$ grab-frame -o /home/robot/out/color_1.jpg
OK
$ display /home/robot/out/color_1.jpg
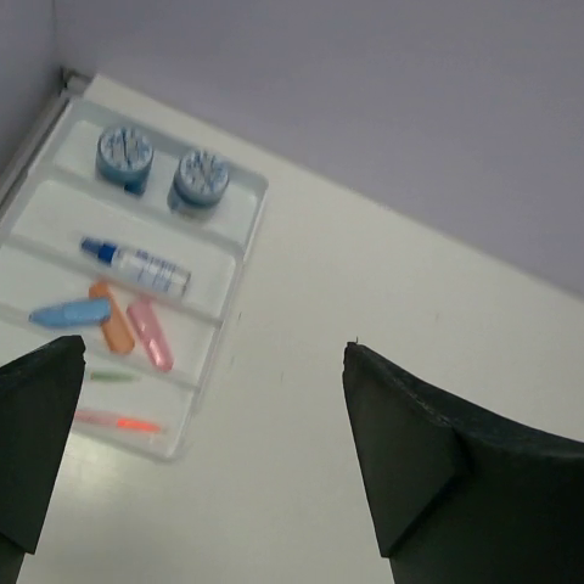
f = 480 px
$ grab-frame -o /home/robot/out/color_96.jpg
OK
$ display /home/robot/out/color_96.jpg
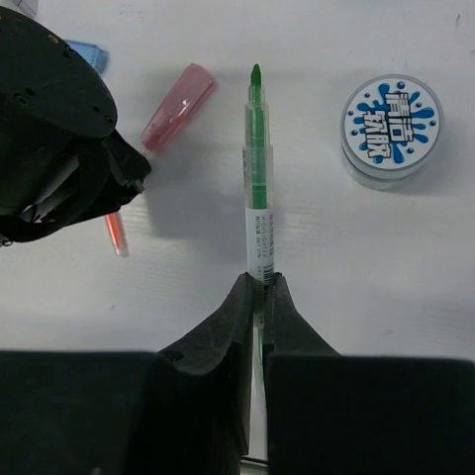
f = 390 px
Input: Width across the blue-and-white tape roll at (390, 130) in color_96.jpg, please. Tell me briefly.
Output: roughly 0.061 m
